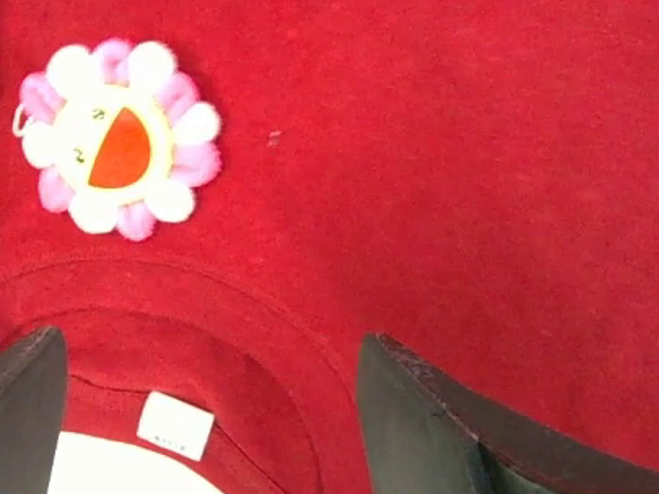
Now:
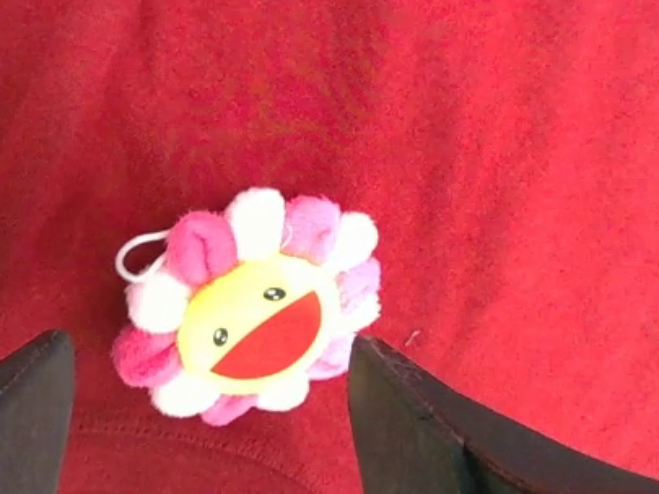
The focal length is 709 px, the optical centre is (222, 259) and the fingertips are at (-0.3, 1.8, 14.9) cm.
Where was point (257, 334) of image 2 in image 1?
[105, 148]
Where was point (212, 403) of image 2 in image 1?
[118, 218]
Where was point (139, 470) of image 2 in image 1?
[98, 287]
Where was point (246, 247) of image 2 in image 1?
[61, 88]
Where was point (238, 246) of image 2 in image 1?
[54, 87]
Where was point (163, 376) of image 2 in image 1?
[65, 199]
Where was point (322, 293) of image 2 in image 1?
[136, 107]
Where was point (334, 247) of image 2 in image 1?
[130, 71]
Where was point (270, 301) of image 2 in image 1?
[98, 120]
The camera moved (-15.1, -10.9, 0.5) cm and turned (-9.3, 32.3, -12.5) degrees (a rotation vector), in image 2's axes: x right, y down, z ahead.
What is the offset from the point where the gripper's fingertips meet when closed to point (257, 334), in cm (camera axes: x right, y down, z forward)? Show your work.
In image 1: (105, 148)
Lens distortion: small
Corrected for the turn = (105, 148) rotated by (9.3, -32.3, 12.5) degrees = (-369, -119)
Shift in x = -369 - 257 = -626 px
Pixels from centre = -369 - 222 = -591 px
Depth = (focal length * move right - pixels from centre * move ahead) / shift = (709 * (-15.1) - (-591) * 0.5) / (-626) = (-10705.9 - (-295.5)) / (-626) = -10410.4 / (-626) = 16.6 cm
Right of the camera = (x - centre x) * depth / focal length = (257 - 222) * 16.6 / 709 = 0.8 cm
Down from the camera = (y - centre y) * depth / focal length = (334 - 259) * 16.6 / 709 = 1.8 cm
From the fingertips = (right, down, depth) - fingertips = (0.8, 1.8, 16.6) - (-0.3, 1.8, 14.9) = (1.1, 0.0, 1.7) cm
Between the fingers? maybe
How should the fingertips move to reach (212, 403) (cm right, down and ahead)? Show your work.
In image 1: (118, 218)
Lens distortion: small
Corrected for the turn = (118, 218) rotated by (9.3, -32.3, 12.5) degrees = (-363, -16)
Shift in x = -363 - 212 = -575 px
Pixels from centre = -363 - 222 = -585 px
Depth = (focal length * move right - pixels from centre * move ahead) / shift = (709 * (-15.1) - (-585) * 0.5) / (-575) = (-10705.9 - (-292.5)) / (-575) = -10413.4 / (-575) = 18.1 cm
Right of the camera = (x - centre x) * depth / focal length = (212 - 222) * 18.1 / 709 = -0.3 cm
Down from the camera = (y - centre y) * depth / focal length = (403 - 259) * 18.1 / 709 = 3.7 cm
From the fingertips = (right, down, depth) - fingertips = (-0.3, 3.7, 18.1) - (-0.3, 1.8, 14.9) = (0.0, 1.9, 3.2) cm
Between the fingers? no
